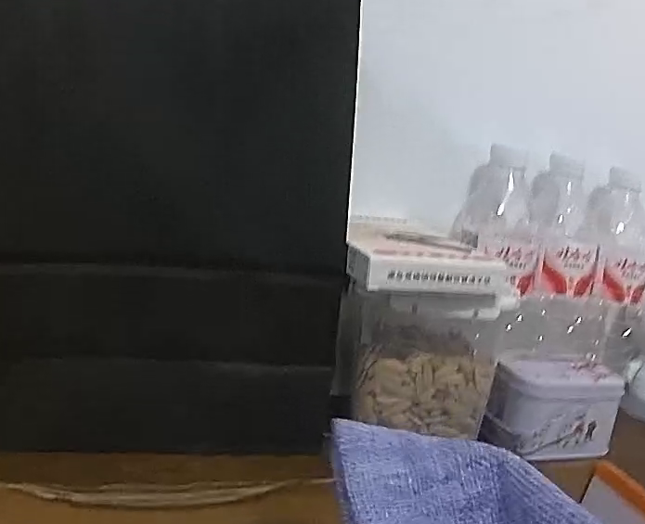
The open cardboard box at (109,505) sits 0.268 m from the camera.
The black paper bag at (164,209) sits 0.431 m from the camera.
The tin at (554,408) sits 0.497 m from the camera.
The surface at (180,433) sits 0.452 m from the camera.
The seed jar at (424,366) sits 0.472 m from the camera.
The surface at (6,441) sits 0.425 m from the camera.
